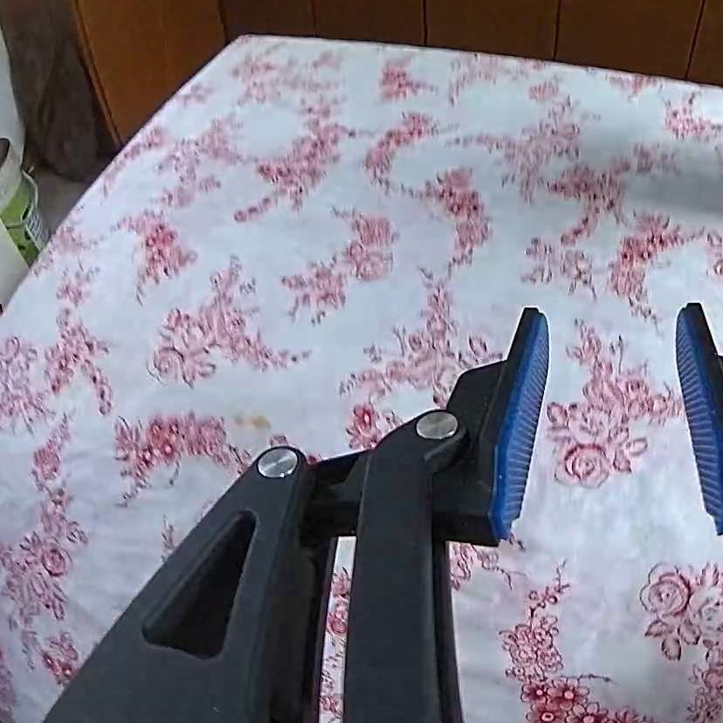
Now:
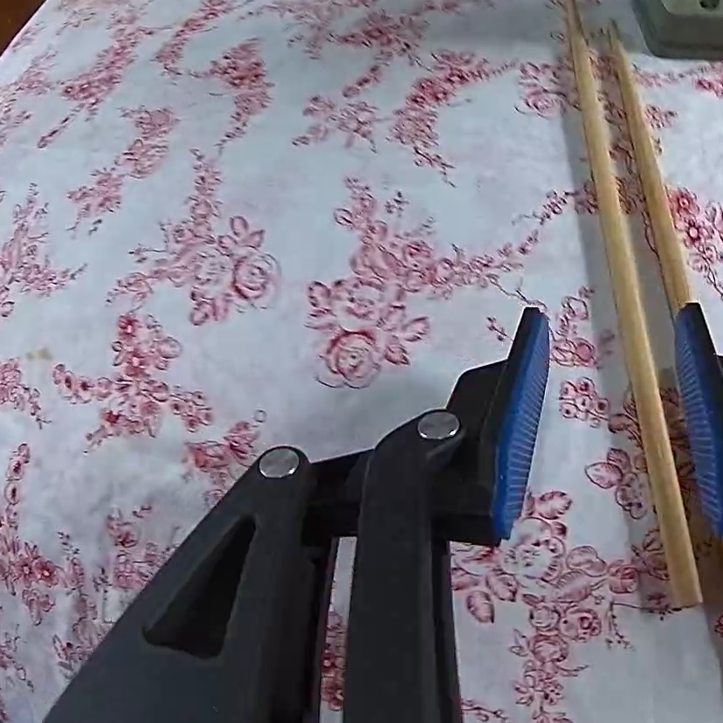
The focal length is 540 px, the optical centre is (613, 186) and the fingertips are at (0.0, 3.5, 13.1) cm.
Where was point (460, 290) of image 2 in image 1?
[671, 420]
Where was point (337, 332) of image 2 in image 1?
[573, 444]
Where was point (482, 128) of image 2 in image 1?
[681, 289]
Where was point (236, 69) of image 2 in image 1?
[452, 195]
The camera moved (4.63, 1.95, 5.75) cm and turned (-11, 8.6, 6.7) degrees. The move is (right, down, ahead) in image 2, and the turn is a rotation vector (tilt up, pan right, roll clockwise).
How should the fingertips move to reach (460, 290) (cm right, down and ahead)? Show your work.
Match in image 1: (671, 420)
Lens distortion: too large to triangulate
Depth by eye ~ 15.6 cm
Right of the camera ~ -4.6 cm
Down from the camera ~ 3.1 cm
From the fingertips = (right, down, depth) - fingertips = (-4.6, 3.1, 15.6) - (0.0, 3.5, 13.1) = (-4.6, -0.4, 2.5) cm
Between the fingers? no
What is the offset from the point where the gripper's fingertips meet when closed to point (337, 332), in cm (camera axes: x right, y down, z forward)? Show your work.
Match in image 1: (573, 444)
Lens distortion: too large to triangulate
Depth by eye ~ 13.9 cm
Right of the camera ~ -8.1 cm
Down from the camera ~ 4.3 cm
From the fingertips = (right, down, depth) - fingertips = (-8.1, 4.3, 13.9) - (0.0, 3.5, 13.1) = (-8.1, 0.8, 0.8) cm
Between the fingers? no
